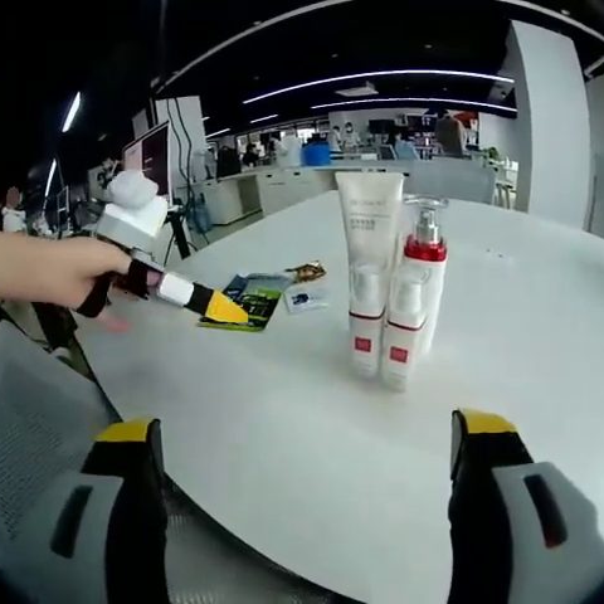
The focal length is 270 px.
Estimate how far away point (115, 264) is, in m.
0.190
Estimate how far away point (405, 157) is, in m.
2.907
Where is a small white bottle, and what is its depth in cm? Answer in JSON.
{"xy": [368, 296], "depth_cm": 20.3}
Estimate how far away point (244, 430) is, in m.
0.218
